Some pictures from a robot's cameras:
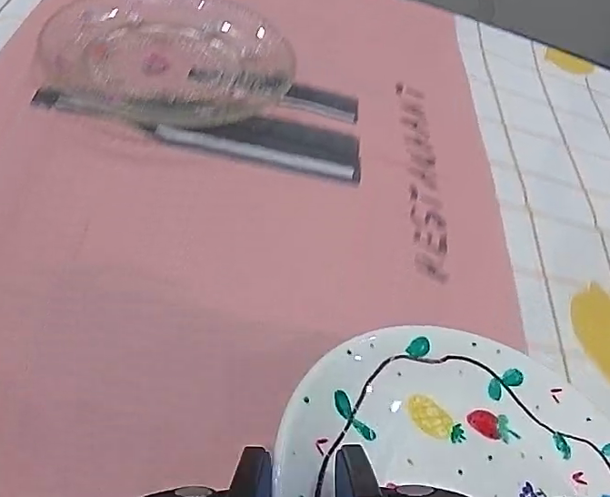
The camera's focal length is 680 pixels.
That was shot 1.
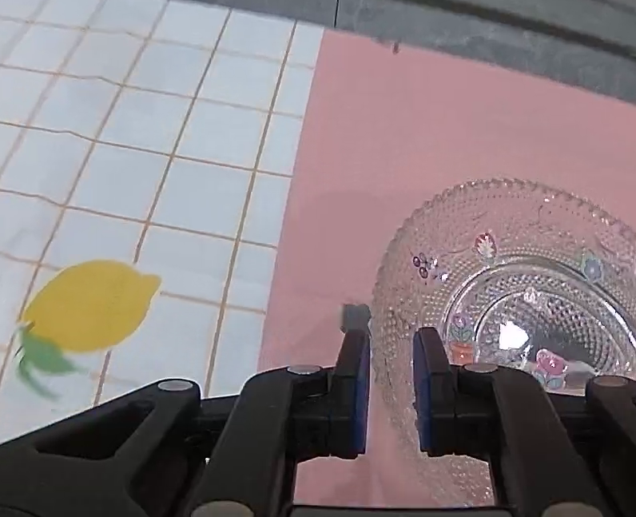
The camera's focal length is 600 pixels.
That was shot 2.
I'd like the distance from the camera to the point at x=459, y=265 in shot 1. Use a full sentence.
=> The range from the camera to the point at x=459, y=265 in shot 1 is 32.7 cm.
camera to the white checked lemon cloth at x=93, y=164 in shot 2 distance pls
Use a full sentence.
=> The estimated depth of the white checked lemon cloth at x=93, y=164 in shot 2 from the camera is 32.4 cm.
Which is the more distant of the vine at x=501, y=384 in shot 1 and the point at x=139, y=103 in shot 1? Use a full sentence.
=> Measured from the camera, the farther of the vine at x=501, y=384 in shot 1 and the point at x=139, y=103 in shot 1 is the point at x=139, y=103 in shot 1.
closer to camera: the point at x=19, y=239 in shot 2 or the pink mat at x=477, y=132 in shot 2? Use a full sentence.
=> The nearer to the camera, of the point at x=19, y=239 in shot 2 and the pink mat at x=477, y=132 in shot 2, is the point at x=19, y=239 in shot 2.
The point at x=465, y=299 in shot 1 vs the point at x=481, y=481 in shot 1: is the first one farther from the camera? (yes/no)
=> Yes.
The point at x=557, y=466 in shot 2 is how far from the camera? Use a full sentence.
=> Looking through the camera, the point at x=557, y=466 in shot 2 is about 6.9 cm away.
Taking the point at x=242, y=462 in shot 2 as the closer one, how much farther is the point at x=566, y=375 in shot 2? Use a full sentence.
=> The depth gap between the point at x=242, y=462 in shot 2 and the farther point at x=566, y=375 in shot 2 is 11.0 cm.
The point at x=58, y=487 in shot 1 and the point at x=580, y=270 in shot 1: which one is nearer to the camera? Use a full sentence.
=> Comparing how far the point at x=58, y=487 in shot 1 and the point at x=580, y=270 in shot 1 are from the camera, the nearer is the point at x=58, y=487 in shot 1.
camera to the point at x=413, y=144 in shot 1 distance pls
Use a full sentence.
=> The camera depth at the point at x=413, y=144 in shot 1 is 38.6 cm.
